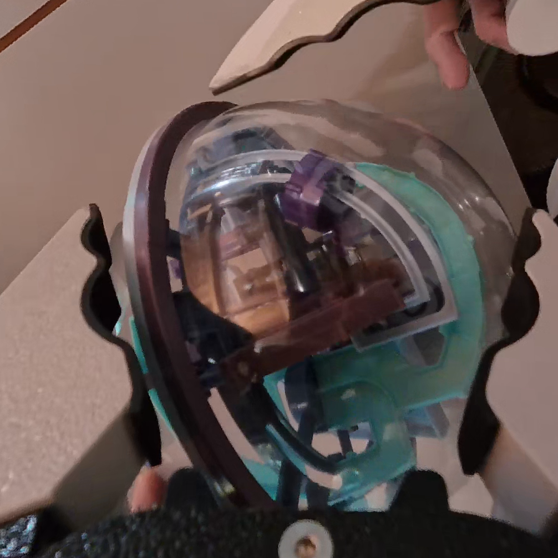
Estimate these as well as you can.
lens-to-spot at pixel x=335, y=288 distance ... 11.7 cm
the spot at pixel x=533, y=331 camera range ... 8.1 cm
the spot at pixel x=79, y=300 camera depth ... 9.4 cm
